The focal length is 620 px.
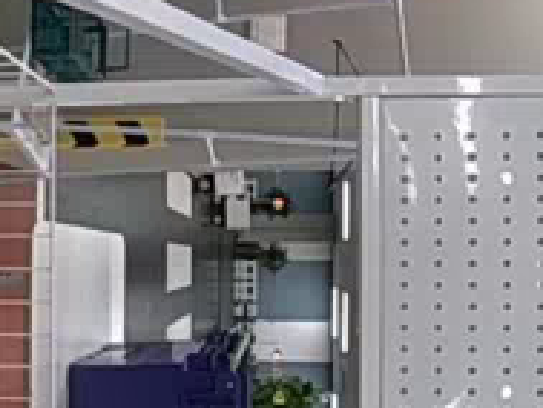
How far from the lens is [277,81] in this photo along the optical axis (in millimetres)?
458

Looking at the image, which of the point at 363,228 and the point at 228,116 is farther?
the point at 228,116

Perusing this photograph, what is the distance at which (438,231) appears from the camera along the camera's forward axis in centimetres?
49.6

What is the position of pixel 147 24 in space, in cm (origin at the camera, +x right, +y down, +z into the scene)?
(-6.7, -9.6, 33.7)

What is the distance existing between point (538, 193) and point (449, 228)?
7.1cm

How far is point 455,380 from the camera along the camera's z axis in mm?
488

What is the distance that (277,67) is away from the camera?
445 millimetres

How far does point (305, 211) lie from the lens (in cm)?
922.1

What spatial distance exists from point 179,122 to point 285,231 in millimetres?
7075

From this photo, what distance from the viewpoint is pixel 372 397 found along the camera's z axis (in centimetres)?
48.5

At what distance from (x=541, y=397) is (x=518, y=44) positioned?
6.192ft

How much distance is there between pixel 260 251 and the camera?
916.3 centimetres

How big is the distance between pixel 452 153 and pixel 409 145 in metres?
0.03

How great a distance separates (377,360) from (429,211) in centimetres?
12.2

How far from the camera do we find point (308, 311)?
907.1 centimetres

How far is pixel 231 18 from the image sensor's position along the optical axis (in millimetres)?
2135

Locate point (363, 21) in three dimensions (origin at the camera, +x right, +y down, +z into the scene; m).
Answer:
(0.294, -0.599, 2.160)

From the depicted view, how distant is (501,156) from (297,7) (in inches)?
70.70

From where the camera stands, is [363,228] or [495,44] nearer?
[363,228]

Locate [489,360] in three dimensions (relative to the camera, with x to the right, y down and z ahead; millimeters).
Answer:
(165, 121, 489)

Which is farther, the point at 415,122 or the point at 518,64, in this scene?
the point at 518,64
